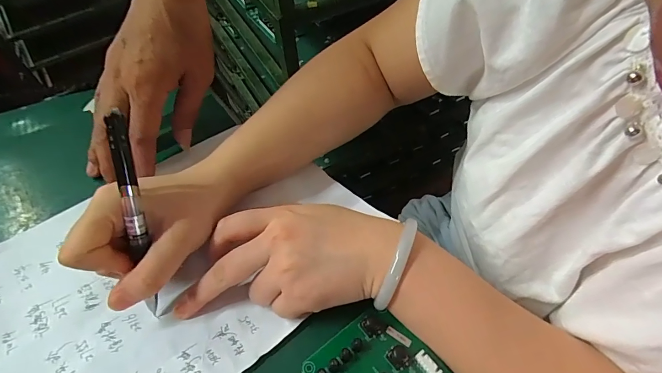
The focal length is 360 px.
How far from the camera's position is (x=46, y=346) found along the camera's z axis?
254mm

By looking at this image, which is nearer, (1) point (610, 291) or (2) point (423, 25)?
(1) point (610, 291)

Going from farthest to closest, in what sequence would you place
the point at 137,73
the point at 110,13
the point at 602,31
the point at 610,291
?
the point at 110,13, the point at 137,73, the point at 610,291, the point at 602,31

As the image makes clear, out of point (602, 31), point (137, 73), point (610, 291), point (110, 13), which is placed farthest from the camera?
point (110, 13)

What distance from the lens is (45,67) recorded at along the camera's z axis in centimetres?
141.3

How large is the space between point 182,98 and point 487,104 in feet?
0.863

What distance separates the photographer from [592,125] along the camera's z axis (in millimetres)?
214

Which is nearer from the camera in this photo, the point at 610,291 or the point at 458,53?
the point at 610,291

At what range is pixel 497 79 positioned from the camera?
0.248 metres

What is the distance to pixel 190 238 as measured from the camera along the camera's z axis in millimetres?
258

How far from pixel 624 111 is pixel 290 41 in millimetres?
384

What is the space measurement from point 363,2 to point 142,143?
34.3 cm

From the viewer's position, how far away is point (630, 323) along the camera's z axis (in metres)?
0.212

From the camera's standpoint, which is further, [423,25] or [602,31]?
[423,25]

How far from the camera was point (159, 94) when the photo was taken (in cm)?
30.1

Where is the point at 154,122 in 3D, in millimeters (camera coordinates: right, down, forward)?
(-148, -53, 308)

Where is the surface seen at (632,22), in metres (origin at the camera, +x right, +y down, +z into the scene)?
(0.156, -0.085, 0.185)

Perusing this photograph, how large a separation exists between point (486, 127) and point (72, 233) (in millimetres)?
287

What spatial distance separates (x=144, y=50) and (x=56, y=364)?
9.24 inches

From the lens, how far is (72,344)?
0.835 ft

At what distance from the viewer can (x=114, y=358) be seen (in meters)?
0.249

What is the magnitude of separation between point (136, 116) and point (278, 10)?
231mm

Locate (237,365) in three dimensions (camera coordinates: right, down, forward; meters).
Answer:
(-0.061, 0.118, 0.243)
